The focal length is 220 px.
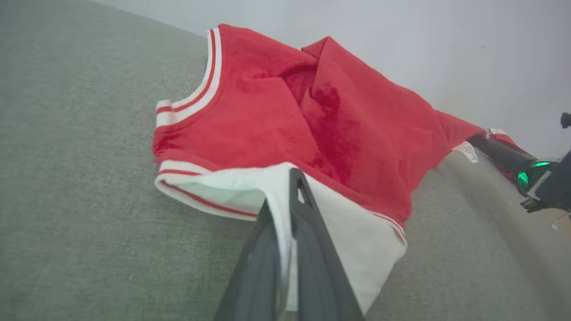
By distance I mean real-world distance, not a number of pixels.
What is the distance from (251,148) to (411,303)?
0.170 metres

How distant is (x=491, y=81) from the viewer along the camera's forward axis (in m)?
0.642

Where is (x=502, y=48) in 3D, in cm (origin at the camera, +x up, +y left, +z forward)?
(34.5, -60.7, 57.4)

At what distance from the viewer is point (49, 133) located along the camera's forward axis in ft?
0.432

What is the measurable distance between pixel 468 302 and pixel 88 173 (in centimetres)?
30.5

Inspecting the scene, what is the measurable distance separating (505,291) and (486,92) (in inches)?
28.71

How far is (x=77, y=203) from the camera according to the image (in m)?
0.115

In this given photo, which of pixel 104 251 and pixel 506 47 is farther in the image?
pixel 506 47

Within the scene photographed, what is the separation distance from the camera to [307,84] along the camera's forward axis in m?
0.238

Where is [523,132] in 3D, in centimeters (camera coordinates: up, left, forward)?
(14.8, -92.6, 80.2)

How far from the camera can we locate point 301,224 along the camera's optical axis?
0.074m

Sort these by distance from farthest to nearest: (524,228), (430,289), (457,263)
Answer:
(524,228) → (457,263) → (430,289)

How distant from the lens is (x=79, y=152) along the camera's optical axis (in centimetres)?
13.2

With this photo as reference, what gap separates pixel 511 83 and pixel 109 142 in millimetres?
1014

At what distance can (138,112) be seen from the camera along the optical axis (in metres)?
0.169

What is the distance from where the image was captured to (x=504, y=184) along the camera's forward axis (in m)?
0.404

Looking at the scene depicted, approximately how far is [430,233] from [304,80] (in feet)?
0.674

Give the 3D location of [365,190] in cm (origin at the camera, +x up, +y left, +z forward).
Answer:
(-1.8, -6.7, 18.6)

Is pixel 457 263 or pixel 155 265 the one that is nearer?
pixel 155 265

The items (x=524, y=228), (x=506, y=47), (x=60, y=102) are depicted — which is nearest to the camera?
(x=60, y=102)

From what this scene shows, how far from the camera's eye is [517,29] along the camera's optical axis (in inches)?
21.25

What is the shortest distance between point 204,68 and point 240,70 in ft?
0.163
